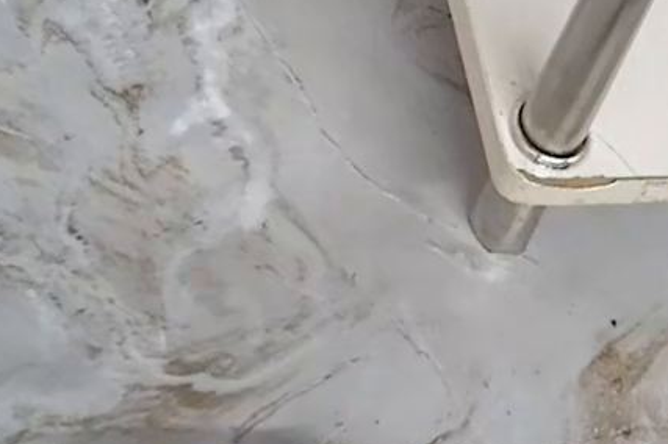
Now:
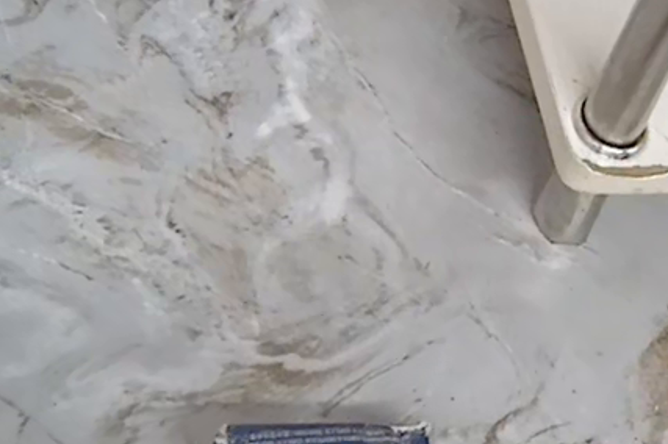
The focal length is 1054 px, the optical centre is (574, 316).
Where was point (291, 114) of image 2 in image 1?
[209, 109]
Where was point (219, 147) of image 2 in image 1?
[128, 145]
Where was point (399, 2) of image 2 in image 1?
out of view
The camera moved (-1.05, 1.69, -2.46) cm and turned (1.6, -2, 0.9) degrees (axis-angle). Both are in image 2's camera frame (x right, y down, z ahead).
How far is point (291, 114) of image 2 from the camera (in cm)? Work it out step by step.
Match in image 1: (209, 109)
Lens distortion: small, but non-square pixels can throw off triangulation
Depth ≈ 44.4 cm
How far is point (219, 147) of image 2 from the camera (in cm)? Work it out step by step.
Match in image 1: (128, 145)
Lens distortion: small, but non-square pixels can throw off triangulation
Depth ≈ 42.5 cm
